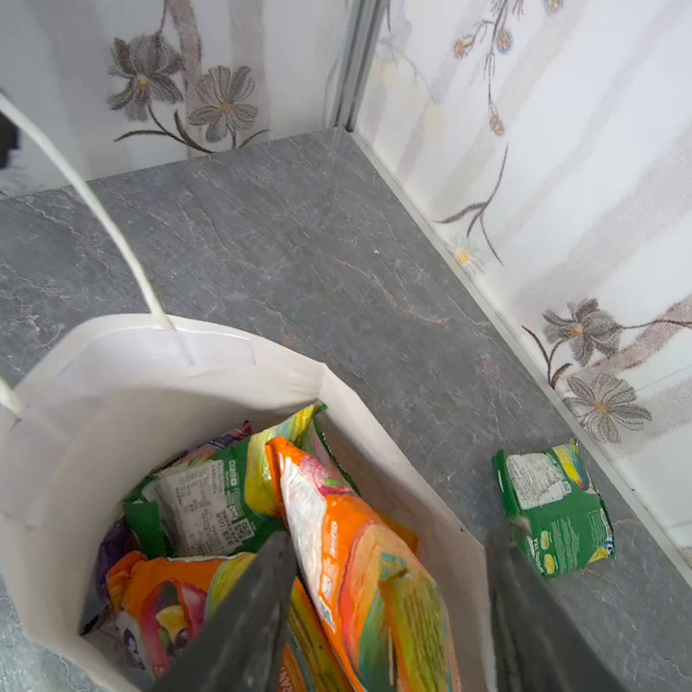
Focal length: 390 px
1. Is the green packet at (553, 509) supposed to come closer to the camera or go farther from the camera to get to the topmost orange packet at (358, 557)?
closer
2. Horizontally, is the topmost orange packet at (358, 557) to the left or right of the gripper in the frame?
left
3. For a robot that picked up the topmost orange packet at (358, 557), which way would it carry it to reach the green packet at (553, 509), left or right in the frame?
right
4. up or down in the image to move the gripper away from the topmost orange packet at (358, 557)?
up
